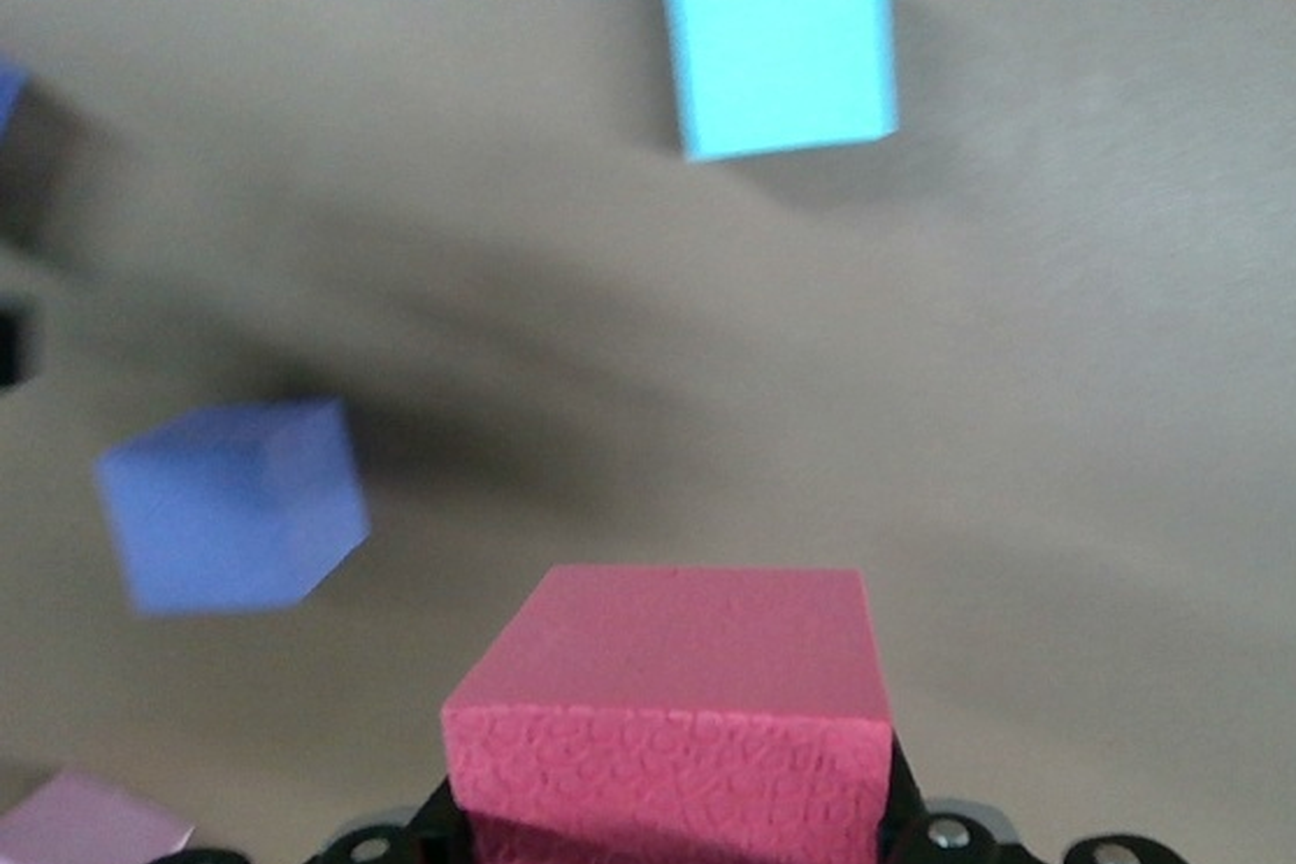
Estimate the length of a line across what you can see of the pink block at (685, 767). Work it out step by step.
Physical span ≈ 5.8 cm
Edge pixels: (449, 767), (888, 767)
Span in pixels = 888 - 449 = 439 px
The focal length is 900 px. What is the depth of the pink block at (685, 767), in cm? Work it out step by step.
Depth = focal length · physical span / span in pixels = 900 · 5.8 / 439 = 11.9 cm
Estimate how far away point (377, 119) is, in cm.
32.2
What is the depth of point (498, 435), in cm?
35.2
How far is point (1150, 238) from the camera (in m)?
0.33
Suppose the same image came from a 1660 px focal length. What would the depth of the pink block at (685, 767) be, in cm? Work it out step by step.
Depth = focal length · physical span / span in pixels = 1660 · 5.8 / 439 = 21.9 cm
